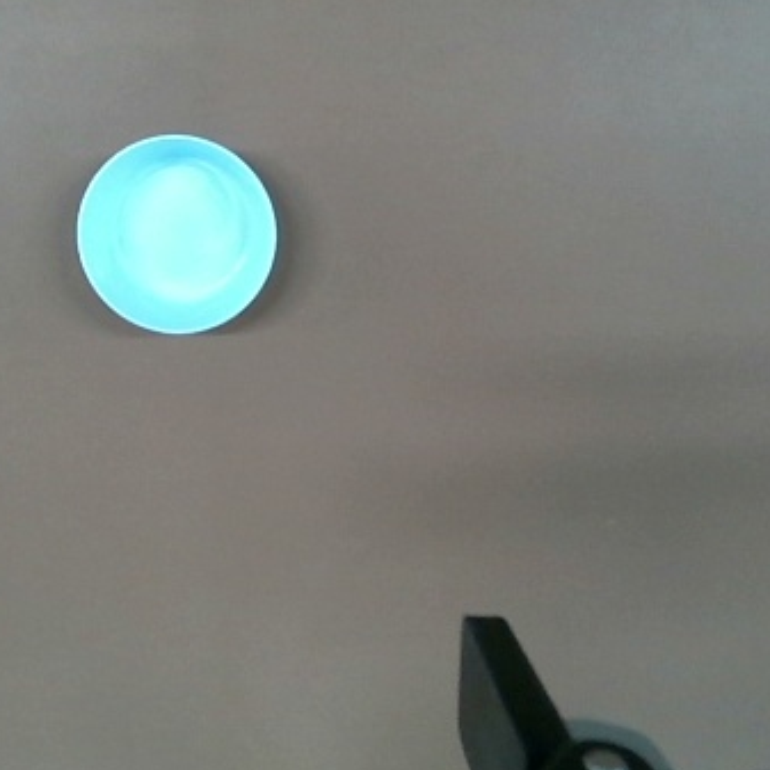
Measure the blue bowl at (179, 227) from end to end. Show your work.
Physical size ~ 12.1 cm
Edges: (177, 135), (177, 332)
Size in the image = 332 - 135 = 197 px
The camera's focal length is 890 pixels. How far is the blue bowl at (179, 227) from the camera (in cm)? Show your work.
Distance from the camera = focal length * physical size / size in the image = 890 * 12.1 / 197 = 54.7 cm
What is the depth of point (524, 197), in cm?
56.7
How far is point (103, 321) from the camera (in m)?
0.58
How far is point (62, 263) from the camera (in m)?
0.57
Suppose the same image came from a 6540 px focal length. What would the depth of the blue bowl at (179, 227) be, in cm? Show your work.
Distance from the camera = focal length * physical size / size in the image = 6540 * 12.1 / 197 = 401.7 cm
